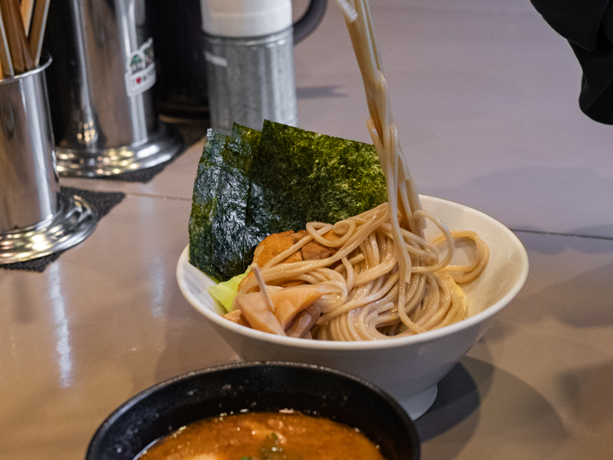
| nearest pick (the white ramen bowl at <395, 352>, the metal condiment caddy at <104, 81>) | the white ramen bowl |
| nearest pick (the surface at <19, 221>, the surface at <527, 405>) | the surface at <527, 405> |
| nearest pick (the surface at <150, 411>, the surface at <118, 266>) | the surface at <150, 411> |
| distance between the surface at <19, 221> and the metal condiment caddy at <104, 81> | 14.8 centimeters |
